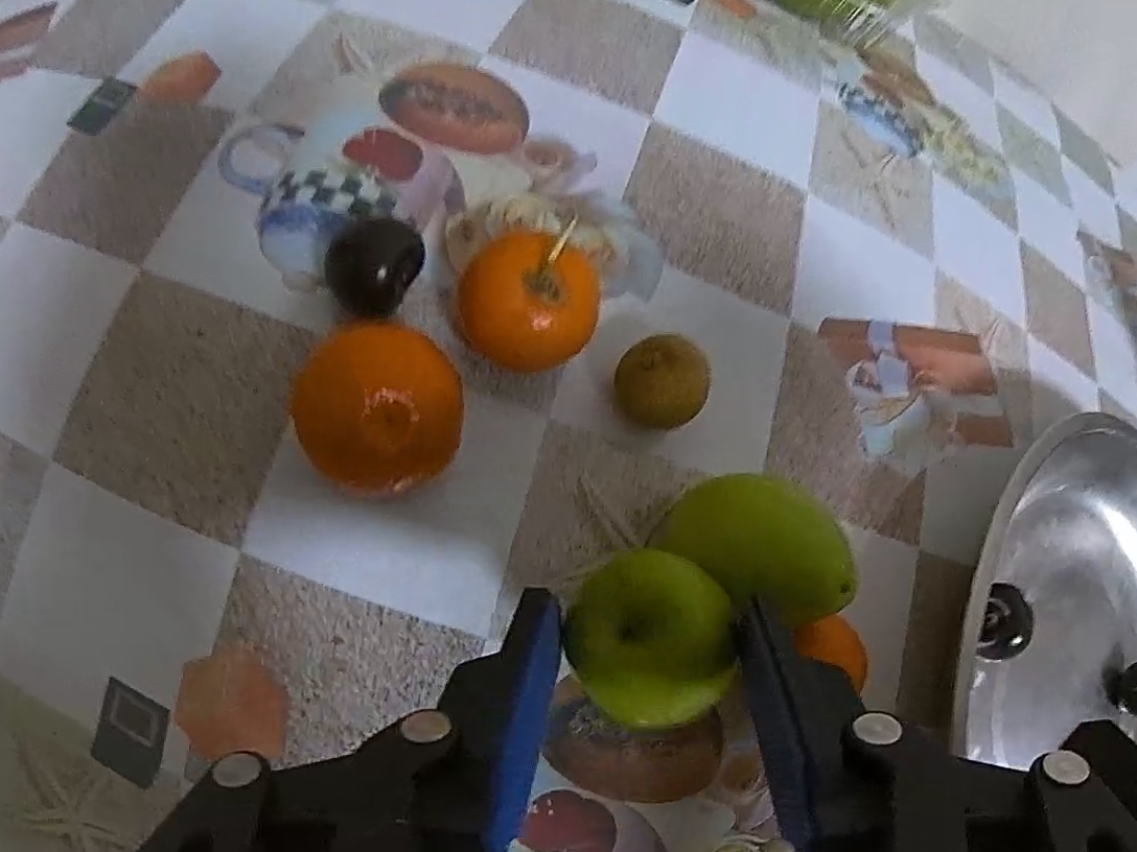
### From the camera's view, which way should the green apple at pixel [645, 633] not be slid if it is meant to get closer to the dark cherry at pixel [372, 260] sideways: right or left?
right

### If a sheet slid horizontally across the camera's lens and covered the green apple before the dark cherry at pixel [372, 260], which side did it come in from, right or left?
right

